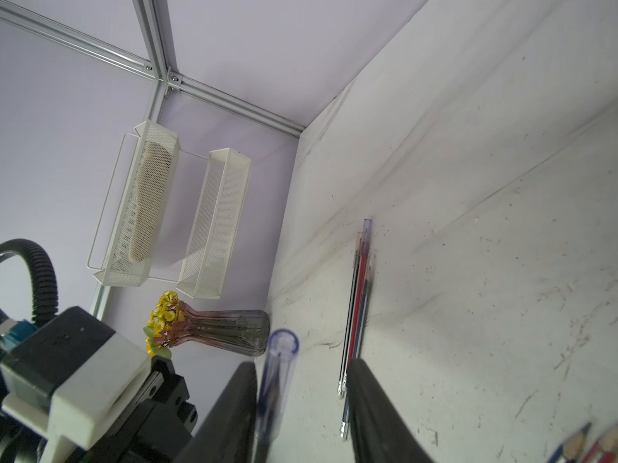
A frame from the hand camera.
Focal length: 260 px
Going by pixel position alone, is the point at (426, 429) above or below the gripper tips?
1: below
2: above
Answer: 1
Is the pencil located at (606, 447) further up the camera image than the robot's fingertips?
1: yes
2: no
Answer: 2
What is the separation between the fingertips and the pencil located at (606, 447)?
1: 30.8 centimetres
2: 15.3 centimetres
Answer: 2
